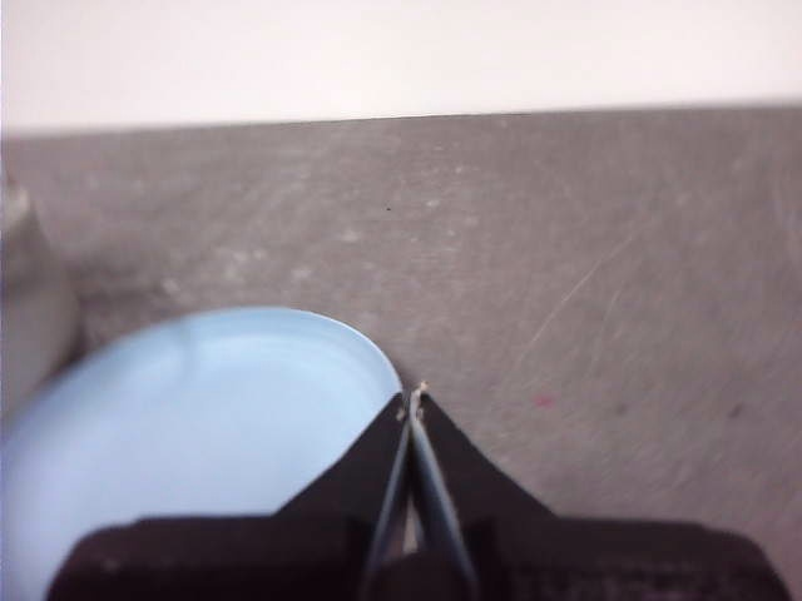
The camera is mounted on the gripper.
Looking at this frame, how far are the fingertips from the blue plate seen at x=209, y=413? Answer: about 214 mm
